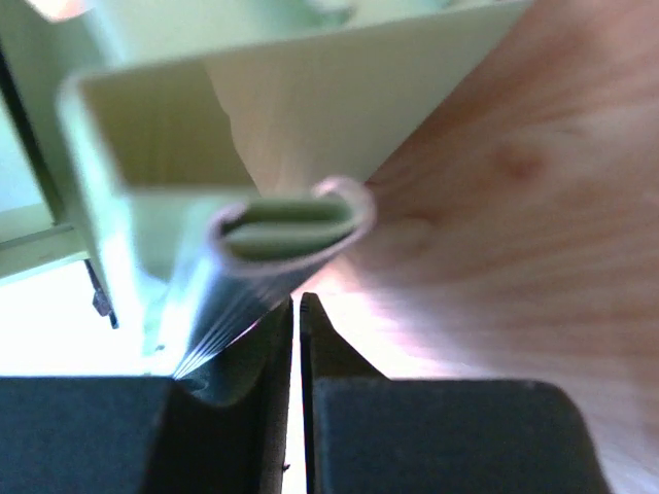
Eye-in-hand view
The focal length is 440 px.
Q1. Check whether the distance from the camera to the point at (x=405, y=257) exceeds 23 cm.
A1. no

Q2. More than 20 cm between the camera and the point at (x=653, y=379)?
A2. no

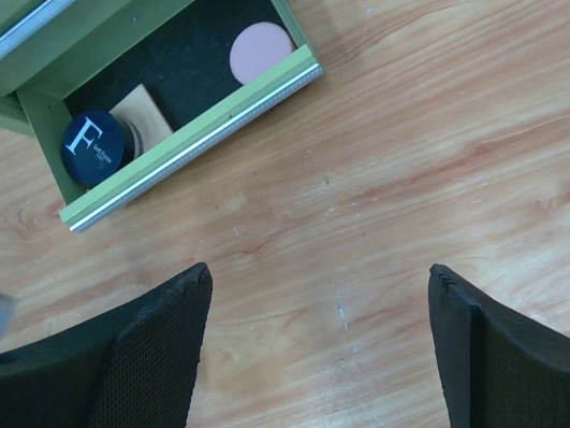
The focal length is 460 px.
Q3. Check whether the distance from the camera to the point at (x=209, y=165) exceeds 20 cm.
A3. yes

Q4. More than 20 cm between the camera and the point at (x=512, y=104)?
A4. yes

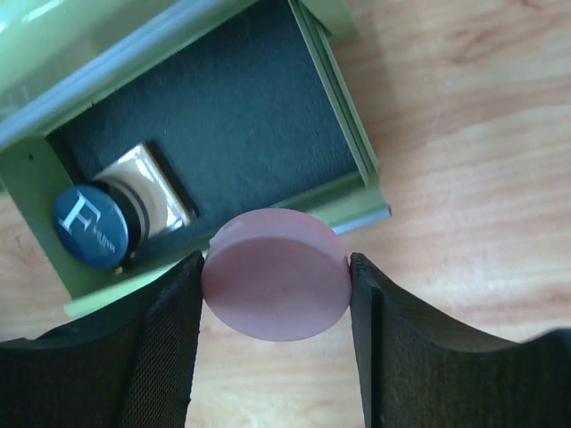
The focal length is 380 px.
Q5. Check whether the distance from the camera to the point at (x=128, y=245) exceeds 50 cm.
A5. no

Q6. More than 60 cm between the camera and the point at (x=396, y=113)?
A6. no

